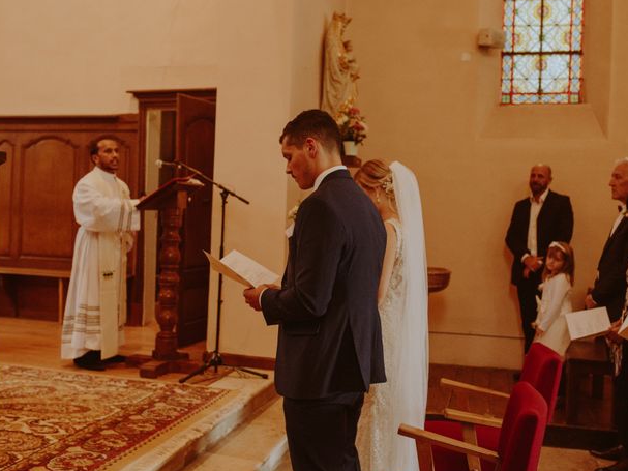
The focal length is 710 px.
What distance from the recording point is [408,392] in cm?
337

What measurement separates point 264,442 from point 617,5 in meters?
5.27

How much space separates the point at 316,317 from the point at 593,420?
11.9 ft

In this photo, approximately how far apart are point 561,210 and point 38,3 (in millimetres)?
5756

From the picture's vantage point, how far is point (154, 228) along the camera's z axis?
7259mm

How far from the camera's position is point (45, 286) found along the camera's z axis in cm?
755

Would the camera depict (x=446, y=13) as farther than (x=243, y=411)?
Yes

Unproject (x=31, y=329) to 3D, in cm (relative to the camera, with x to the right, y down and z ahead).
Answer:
(-270, 90, 684)

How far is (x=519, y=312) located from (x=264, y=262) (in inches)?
112

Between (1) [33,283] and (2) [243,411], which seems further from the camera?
(1) [33,283]

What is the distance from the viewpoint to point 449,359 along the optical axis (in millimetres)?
7078

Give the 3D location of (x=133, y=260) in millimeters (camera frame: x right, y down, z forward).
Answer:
(-1841, 254, 7309)

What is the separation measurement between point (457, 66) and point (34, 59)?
4.45 m

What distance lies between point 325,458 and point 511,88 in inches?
232

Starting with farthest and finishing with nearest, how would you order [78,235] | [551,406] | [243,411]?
1. [78,235]
2. [243,411]
3. [551,406]

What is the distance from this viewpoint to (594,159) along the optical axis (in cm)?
673

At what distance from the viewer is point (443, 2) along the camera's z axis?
7.04 metres

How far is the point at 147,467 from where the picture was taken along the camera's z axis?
3.26 m

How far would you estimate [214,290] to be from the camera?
5.58 metres

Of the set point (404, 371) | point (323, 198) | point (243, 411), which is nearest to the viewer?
point (323, 198)

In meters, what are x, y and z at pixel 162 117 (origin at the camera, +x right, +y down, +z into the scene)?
(-1.53, -1.20, 7.23)

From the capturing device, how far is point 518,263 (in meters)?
6.53

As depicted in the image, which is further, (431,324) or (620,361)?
(431,324)
